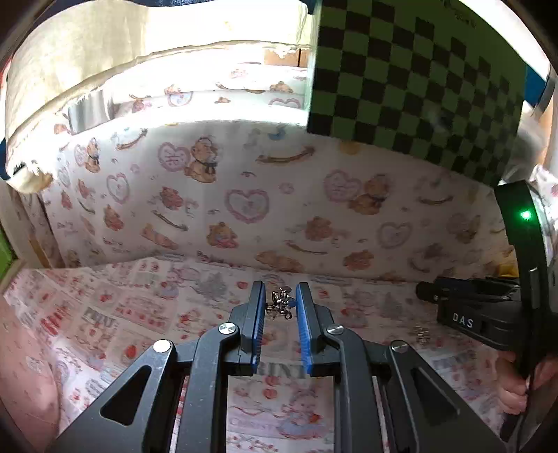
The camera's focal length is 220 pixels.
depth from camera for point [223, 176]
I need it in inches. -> 6.2 inches.
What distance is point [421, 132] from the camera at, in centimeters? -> 9.8 centimeters.
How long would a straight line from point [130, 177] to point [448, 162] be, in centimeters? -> 25.8 centimeters.
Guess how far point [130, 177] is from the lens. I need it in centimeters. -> 15.8 centimeters.
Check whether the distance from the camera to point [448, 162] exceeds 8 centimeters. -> Yep.
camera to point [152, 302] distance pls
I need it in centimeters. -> 17.0 centimeters.
